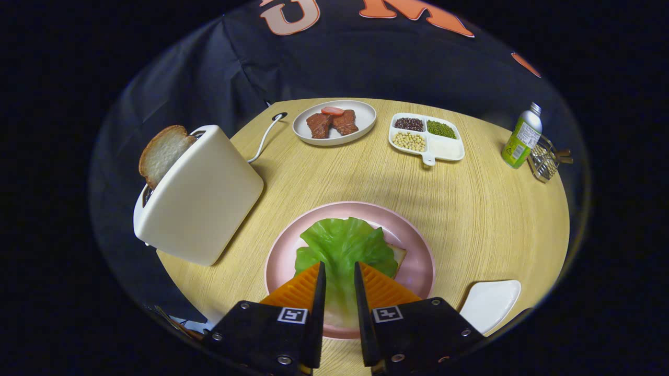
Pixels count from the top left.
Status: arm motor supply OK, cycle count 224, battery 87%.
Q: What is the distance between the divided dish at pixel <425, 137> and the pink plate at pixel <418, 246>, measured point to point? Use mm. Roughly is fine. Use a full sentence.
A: The pink plate at pixel <418, 246> lies at a distance from the divided dish at pixel <425, 137> of about 255 mm.
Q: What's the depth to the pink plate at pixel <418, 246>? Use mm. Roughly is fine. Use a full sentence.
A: In this image, the depth of the pink plate at pixel <418, 246> is roughly 179 mm.
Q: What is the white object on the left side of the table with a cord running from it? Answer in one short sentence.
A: It is a toaster with a slice of bread sticking out of it.
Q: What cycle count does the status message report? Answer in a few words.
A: 224 cycles
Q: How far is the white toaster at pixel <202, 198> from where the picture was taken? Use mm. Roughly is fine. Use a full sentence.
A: Looking through the camera, the white toaster at pixel <202, 198> is about 180 mm away.
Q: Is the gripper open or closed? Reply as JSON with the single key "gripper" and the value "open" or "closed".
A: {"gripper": "open"}
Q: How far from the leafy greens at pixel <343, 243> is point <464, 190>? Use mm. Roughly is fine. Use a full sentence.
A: The estimated distance from the leafy greens at pixel <343, 243> to point <464, 190> is 226 mm.
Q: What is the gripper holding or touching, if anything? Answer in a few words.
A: The green lettuce leaf, it appears
